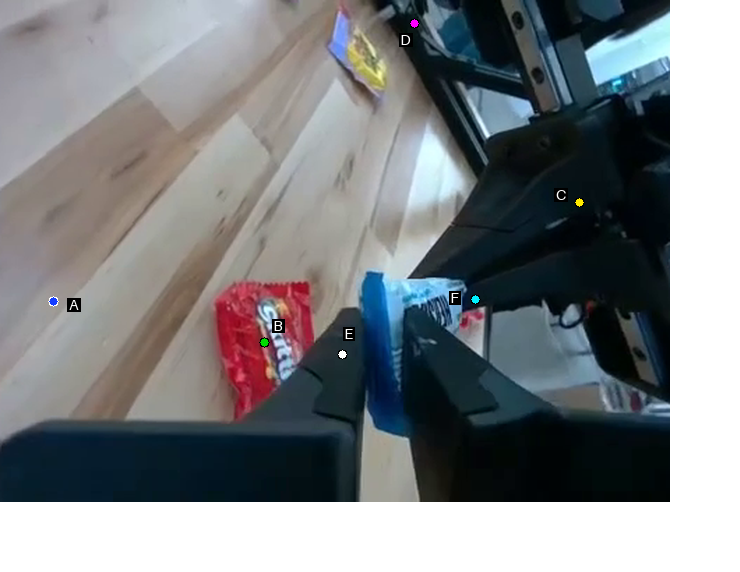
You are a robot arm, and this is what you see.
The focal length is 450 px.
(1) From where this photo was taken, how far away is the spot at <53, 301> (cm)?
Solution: That's 16.8 cm.
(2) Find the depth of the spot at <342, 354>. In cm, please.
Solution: It's roughly 7.8 cm from the lens.
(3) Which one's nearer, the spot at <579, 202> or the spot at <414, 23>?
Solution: I'd say the spot at <579, 202>.
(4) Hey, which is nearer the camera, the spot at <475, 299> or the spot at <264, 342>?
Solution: The spot at <475, 299> is closer.
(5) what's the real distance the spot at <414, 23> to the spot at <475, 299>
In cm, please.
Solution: Somewhere around 48.9 cm.
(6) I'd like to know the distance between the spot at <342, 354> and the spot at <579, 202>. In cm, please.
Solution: Around 11.2 cm.
